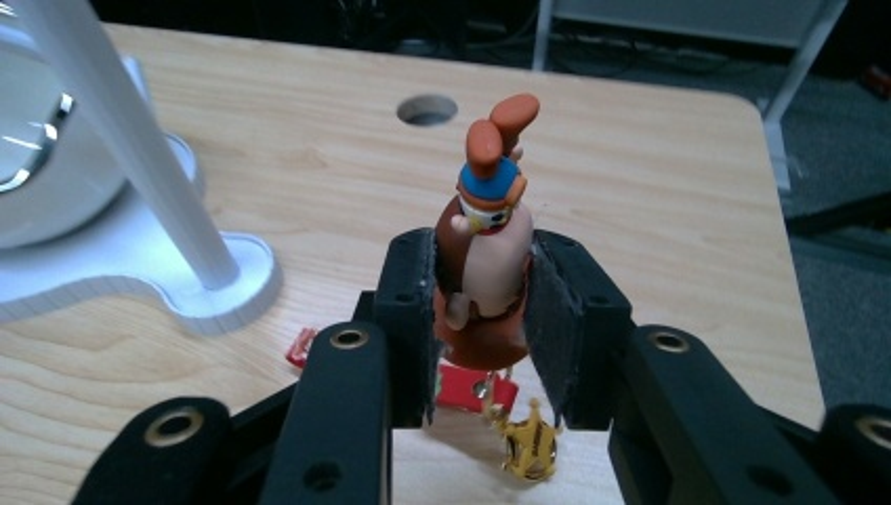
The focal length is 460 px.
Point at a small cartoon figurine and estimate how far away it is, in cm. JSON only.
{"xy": [484, 226], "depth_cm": 9.1}
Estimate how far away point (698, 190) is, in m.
0.294
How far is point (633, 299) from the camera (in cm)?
23.8
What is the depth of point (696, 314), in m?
0.230
